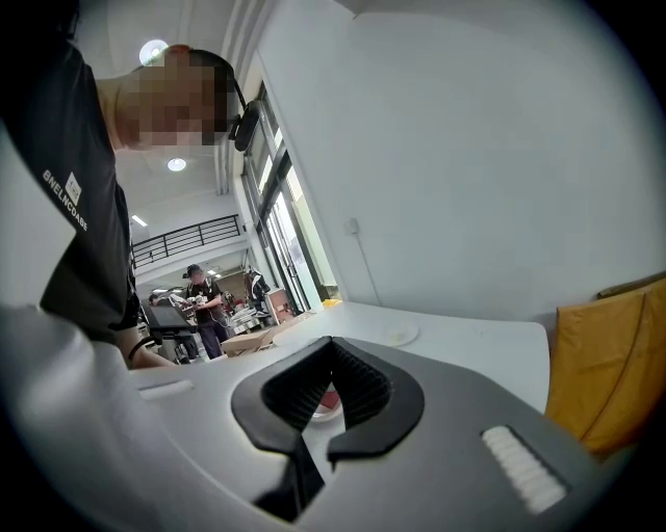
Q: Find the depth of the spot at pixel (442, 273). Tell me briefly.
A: That's 23.4 inches.
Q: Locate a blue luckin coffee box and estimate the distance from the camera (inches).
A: I can't tell, because I don't see any blue luckin coffee box.
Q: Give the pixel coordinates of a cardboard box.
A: (251, 341)
